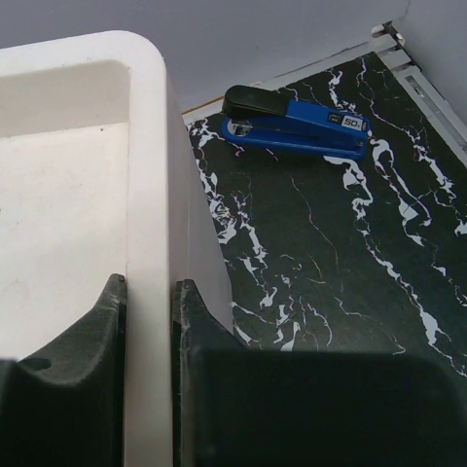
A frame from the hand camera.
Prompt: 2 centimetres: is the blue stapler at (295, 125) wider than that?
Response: Yes

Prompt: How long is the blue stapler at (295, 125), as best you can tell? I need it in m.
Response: 0.147 metres

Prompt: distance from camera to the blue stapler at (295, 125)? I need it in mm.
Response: 431 millimetres

